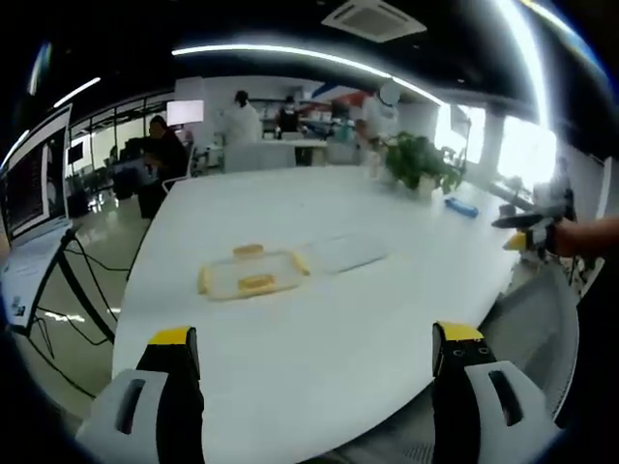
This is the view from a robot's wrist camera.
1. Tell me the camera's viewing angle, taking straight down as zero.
About 61 deg.
